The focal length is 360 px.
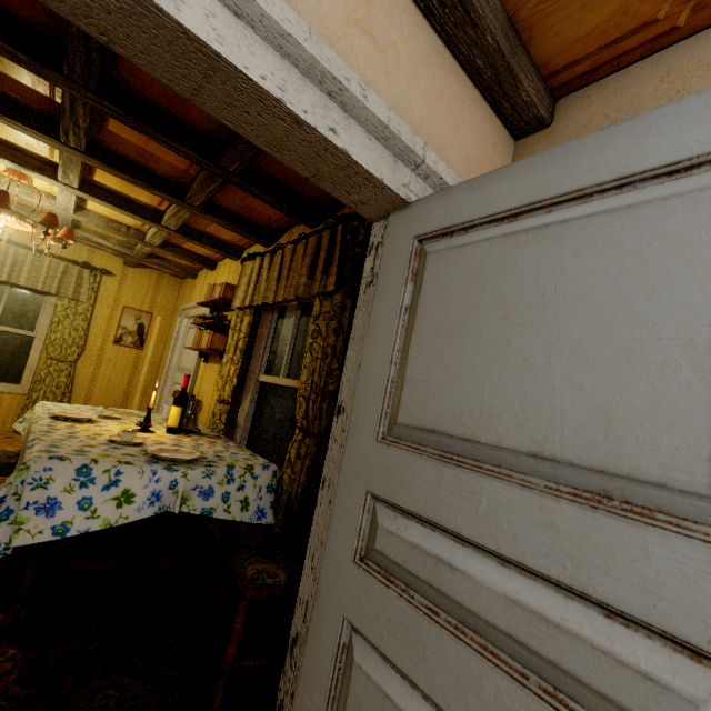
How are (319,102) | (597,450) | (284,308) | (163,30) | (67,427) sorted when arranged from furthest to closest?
(284,308)
(67,427)
(319,102)
(163,30)
(597,450)

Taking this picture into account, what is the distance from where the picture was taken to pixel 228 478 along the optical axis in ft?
6.83

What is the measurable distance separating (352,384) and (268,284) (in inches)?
76.1

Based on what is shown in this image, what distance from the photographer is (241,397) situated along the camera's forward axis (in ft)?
11.1

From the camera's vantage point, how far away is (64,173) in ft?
10.00

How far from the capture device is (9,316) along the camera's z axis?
493 centimetres

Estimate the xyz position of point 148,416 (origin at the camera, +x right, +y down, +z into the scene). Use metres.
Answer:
(-1.54, 0.45, 2.64)

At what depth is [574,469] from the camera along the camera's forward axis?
2.34 ft

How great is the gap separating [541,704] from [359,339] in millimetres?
1043

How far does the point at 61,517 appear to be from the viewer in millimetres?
1579

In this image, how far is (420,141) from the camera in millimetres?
1211

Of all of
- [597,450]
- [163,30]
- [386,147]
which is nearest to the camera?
[597,450]

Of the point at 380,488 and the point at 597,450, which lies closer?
the point at 597,450

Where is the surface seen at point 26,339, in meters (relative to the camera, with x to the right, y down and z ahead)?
(-4.68, -0.23, 5.05)

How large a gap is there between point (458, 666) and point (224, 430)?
10.2 ft

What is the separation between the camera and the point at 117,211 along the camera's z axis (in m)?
3.60

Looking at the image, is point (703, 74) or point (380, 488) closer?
point (380, 488)

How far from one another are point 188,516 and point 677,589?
3754mm

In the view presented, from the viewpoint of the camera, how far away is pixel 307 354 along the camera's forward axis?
93.7 inches

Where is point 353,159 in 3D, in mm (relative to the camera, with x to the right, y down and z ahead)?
(-5, -603, 1094)

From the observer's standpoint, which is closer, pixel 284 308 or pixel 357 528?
pixel 357 528

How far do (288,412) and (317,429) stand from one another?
0.73 metres

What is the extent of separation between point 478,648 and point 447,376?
0.62m
